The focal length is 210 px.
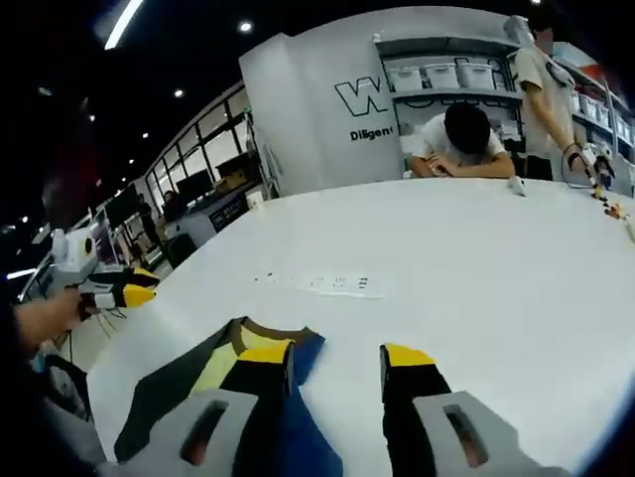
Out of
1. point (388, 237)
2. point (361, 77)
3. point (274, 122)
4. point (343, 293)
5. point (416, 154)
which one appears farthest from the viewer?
point (274, 122)

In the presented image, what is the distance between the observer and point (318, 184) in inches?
100.33

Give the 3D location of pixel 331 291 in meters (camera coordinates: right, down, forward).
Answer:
(0.005, 0.072, 0.344)

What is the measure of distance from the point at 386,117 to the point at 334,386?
257.1 centimetres

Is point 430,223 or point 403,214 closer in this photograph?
point 430,223

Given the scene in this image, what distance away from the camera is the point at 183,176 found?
407.3 centimetres

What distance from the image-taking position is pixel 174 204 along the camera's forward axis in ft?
7.162

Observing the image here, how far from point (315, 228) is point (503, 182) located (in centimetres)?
71.3

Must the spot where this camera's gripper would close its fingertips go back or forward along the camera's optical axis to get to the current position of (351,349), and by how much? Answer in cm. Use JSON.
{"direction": "forward", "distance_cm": 11.1}

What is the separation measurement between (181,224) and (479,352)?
2.762m

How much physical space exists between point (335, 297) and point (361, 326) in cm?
7.5

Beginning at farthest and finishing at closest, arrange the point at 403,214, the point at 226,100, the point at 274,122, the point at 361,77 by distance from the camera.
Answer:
the point at 226,100
the point at 274,122
the point at 361,77
the point at 403,214

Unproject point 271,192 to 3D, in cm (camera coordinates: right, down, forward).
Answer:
(-74.1, -72.2, 257.2)

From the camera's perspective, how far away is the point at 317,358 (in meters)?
0.239

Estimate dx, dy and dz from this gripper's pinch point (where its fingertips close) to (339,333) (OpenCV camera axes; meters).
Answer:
(0.003, 0.059, 0.139)

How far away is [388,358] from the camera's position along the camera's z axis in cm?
9.1

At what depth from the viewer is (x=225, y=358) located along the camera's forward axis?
26.1 centimetres

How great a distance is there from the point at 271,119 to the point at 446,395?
281.2 centimetres

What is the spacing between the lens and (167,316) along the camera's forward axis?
15.58 inches

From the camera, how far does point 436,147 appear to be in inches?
32.02

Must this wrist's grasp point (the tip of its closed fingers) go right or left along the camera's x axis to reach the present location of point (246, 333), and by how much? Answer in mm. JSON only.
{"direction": "left", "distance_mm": 144}

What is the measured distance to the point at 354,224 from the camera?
54.6cm

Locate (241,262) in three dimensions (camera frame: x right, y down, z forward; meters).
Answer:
(-0.235, 0.039, 0.530)

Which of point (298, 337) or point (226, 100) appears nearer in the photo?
point (298, 337)

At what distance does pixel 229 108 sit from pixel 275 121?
172.5 cm

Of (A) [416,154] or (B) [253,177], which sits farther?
(B) [253,177]

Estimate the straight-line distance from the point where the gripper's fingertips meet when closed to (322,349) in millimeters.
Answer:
145
